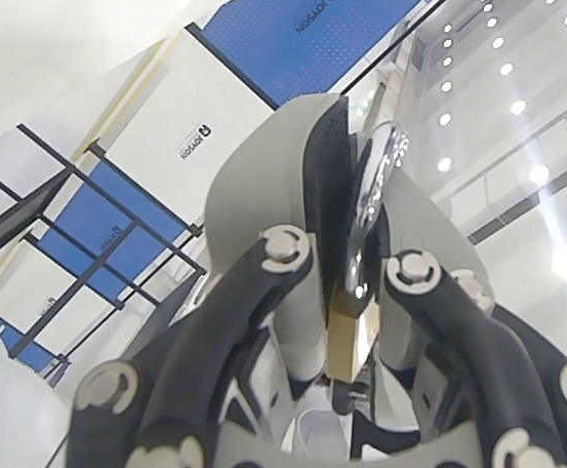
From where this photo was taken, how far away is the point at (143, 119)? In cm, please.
Depth: 430.3 centimetres.
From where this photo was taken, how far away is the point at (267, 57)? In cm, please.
Depth: 350.2 centimetres.
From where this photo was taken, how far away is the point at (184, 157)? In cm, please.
Depth: 440.9 centimetres.
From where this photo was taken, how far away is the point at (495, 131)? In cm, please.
Depth: 947.6 centimetres.
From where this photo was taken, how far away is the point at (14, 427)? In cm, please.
Depth: 43.6 centimetres.
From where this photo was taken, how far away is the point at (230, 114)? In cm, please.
Depth: 398.0 centimetres.
